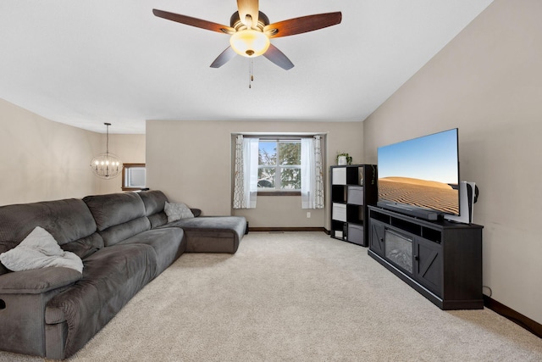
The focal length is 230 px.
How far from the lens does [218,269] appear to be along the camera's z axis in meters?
3.04

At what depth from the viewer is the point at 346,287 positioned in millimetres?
2527

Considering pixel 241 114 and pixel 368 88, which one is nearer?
pixel 368 88

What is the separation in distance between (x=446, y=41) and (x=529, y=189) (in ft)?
5.62

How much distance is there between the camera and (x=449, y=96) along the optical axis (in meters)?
2.56

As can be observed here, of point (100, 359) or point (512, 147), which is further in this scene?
point (512, 147)

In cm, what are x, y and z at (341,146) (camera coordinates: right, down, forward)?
(151, -74, 498)

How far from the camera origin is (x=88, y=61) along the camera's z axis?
108 inches

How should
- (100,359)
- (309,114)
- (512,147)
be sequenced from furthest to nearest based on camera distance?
(309,114) → (512,147) → (100,359)

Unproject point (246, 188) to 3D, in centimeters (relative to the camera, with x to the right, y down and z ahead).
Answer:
(-55, 17, 512)

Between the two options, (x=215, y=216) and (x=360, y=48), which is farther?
(x=215, y=216)

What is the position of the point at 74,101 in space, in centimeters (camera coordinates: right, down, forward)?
(-336, -136, 397)

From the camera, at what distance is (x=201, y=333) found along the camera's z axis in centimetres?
177

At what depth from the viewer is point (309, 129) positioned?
502 cm

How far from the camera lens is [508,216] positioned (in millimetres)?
1958

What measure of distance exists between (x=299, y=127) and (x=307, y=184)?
125 centimetres

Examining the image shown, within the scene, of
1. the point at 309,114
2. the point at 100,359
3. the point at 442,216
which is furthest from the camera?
the point at 309,114

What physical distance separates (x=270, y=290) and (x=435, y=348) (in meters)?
1.43

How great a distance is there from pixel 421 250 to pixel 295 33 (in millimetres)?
2377

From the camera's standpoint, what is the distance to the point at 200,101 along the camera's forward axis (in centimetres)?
395

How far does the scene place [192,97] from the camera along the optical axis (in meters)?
3.78

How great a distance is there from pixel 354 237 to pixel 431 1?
3.45m

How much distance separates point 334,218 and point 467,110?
2.83 meters
